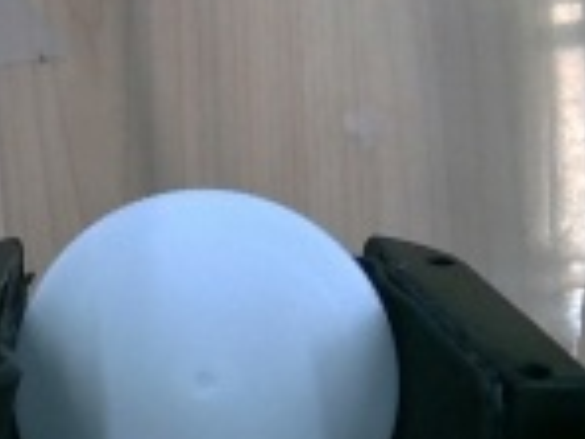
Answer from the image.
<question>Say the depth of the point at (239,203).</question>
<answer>I'd estimate 9.3 centimetres.</answer>
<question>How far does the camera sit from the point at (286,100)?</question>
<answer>Roughly 16.2 centimetres from the viewpoint.</answer>
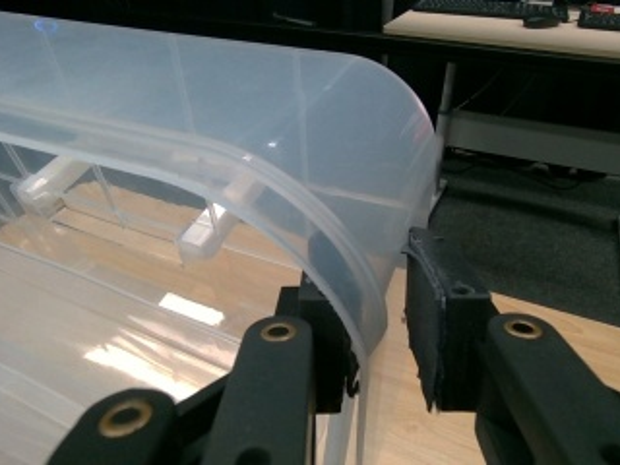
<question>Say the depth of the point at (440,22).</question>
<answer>I'd estimate 111.9 centimetres.</answer>
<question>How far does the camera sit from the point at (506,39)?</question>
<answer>Roughly 97.3 centimetres from the viewpoint.</answer>
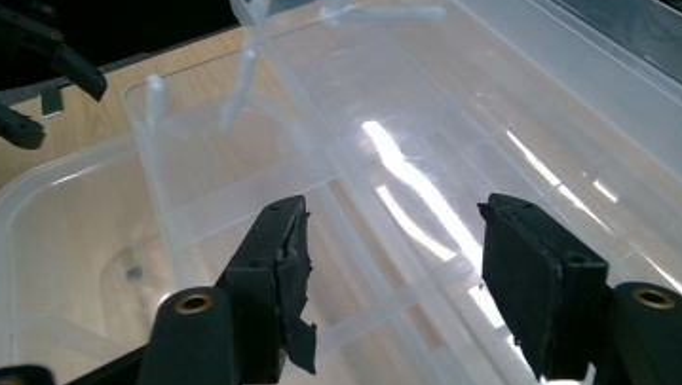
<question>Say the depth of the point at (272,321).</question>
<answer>I'd estimate 7.3 centimetres.</answer>
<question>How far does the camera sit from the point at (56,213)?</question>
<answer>Roughly 30.5 centimetres from the viewpoint.</answer>
